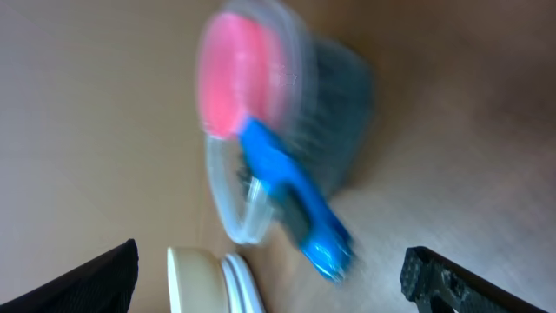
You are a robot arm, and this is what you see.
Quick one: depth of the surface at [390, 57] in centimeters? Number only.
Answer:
16.2
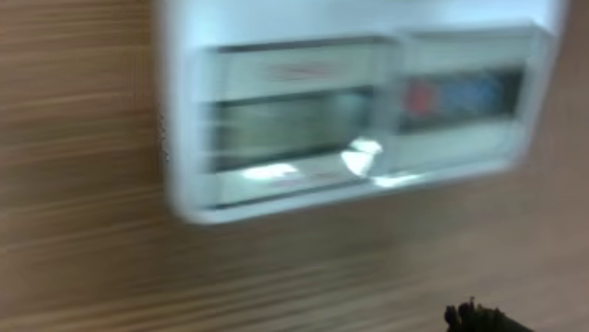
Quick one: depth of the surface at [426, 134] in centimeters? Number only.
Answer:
21.3
